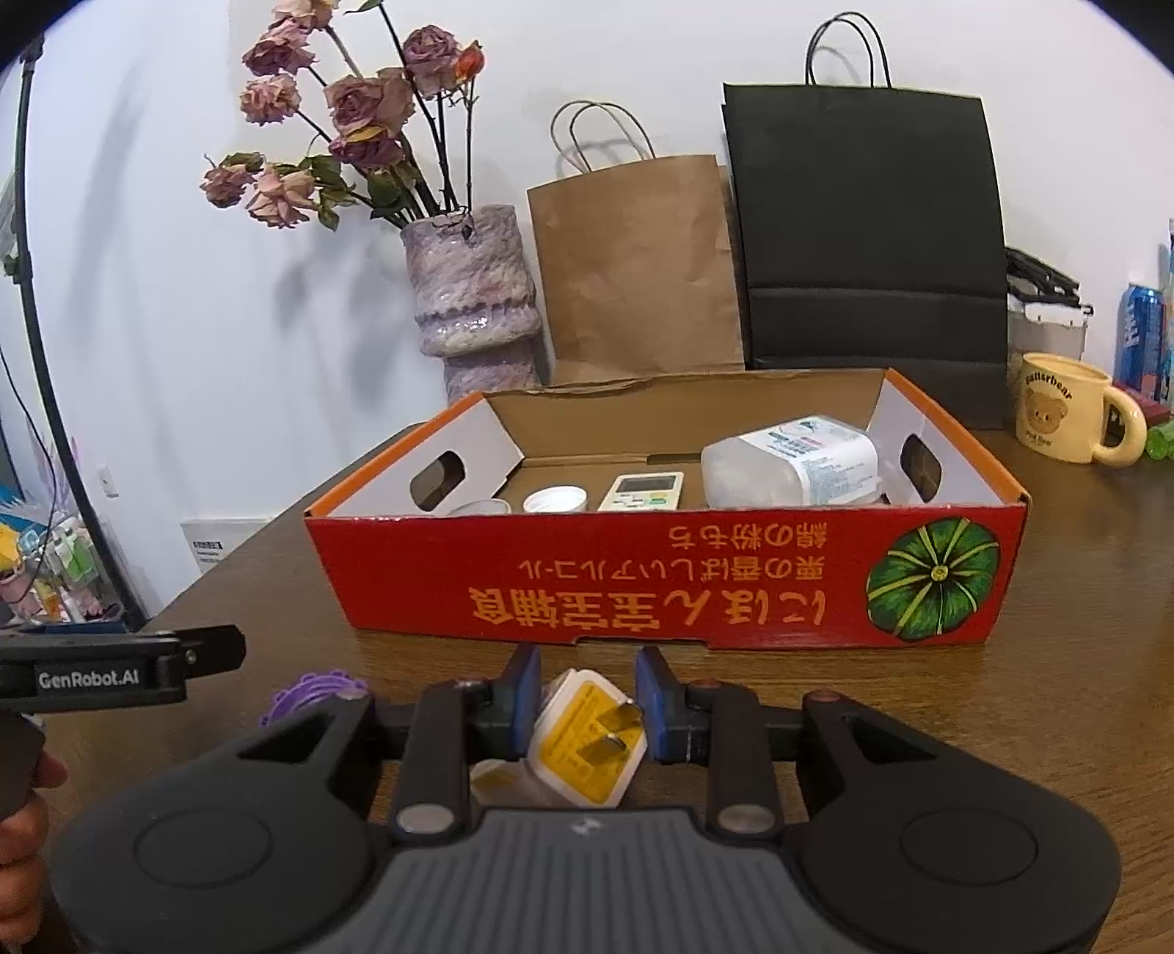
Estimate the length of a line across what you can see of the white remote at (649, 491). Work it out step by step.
Physical size ≈ 4.8 cm
Edge pixels: (606, 493), (681, 491)
Apparent size = √((681 - 606)² + (493 - 491)²) = 75 px
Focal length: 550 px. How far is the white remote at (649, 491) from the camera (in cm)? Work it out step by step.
Distance from the camera = focal length × physical size / apparent size = 550 × 4.8 / 75 = 35.2 cm
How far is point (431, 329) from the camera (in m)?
0.52
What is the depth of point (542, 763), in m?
0.10
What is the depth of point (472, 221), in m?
0.45
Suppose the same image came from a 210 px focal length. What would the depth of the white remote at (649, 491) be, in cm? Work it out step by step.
Distance from the camera = focal length × physical size / apparent size = 210 × 4.8 / 75 = 13.4 cm
